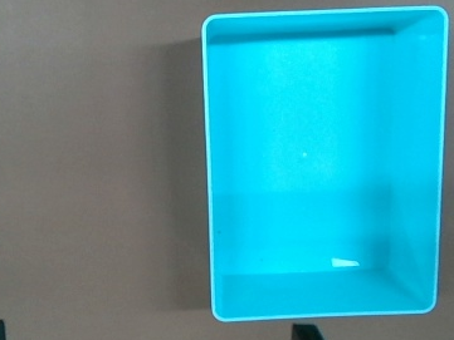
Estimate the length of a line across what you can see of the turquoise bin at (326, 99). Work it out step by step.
Physical size ≈ 25.2 cm
Edge pixels: (208, 167), (441, 159)
Size in pixels = √((441 - 208)² + (167 - 159)²) = 233 px
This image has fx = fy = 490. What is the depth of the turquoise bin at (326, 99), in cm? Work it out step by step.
Depth = focal length · physical size / size in pixels = 490 · 25.2 / 233 = 53.0 cm
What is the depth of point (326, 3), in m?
0.560
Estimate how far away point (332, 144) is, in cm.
58.2
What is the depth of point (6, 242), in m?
0.605
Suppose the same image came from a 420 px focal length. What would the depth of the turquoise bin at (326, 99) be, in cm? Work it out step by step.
Depth = focal length · physical size / size in pixels = 420 · 25.2 / 233 = 45.4 cm
